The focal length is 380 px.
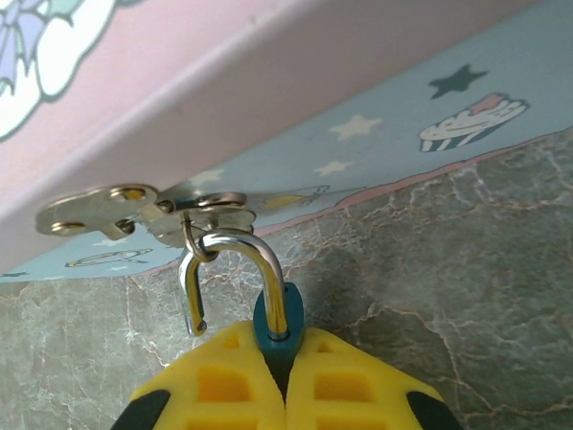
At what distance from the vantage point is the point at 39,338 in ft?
0.630

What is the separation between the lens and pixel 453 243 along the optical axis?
87mm

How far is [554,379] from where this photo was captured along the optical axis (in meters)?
0.075

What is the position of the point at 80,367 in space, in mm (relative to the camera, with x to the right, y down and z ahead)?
(-93, 69, 169)

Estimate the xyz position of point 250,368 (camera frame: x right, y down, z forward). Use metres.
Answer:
(-0.007, 0.030, 0.073)

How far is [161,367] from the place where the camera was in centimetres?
13.9

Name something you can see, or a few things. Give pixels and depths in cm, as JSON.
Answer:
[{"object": "thin silver shackle", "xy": [250, 250], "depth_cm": 7.4}, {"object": "small blue-bodied padlock", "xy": [277, 317], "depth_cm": 8.0}, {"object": "small metal hasp", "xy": [202, 210], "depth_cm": 6.9}]

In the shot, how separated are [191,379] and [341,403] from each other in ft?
0.089

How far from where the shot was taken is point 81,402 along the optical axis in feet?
0.545

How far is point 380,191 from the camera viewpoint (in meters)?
0.094

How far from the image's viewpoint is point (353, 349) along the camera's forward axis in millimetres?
79

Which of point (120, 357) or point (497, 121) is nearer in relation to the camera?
point (497, 121)

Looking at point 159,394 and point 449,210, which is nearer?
point 159,394

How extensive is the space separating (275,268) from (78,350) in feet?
0.466

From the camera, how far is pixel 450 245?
87mm

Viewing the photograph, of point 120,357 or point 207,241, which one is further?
point 120,357

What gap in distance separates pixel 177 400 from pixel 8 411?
0.209m
